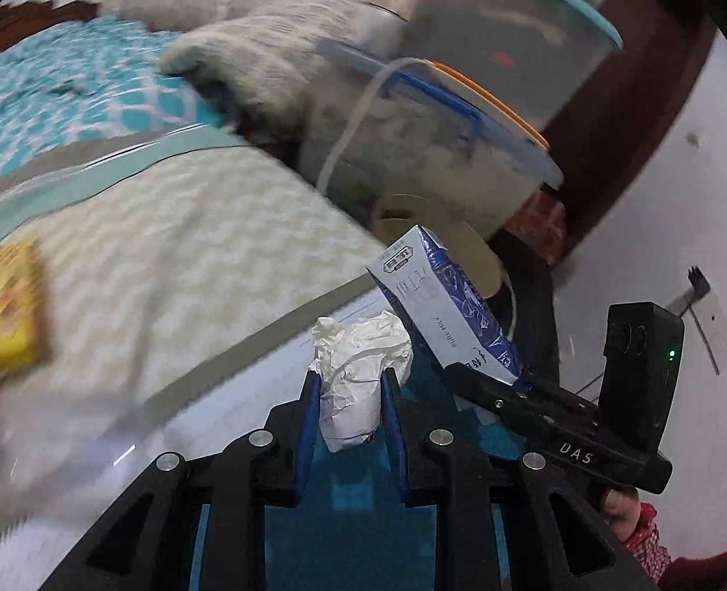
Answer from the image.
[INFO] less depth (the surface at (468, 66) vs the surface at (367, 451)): The surface at (367, 451).
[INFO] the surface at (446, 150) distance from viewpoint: 433 millimeters.
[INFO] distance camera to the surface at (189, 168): 304 millimeters.
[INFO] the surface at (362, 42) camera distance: 357 millimeters.
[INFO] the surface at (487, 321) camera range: 174 millimeters.
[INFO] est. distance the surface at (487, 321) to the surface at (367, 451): 116 millimeters.
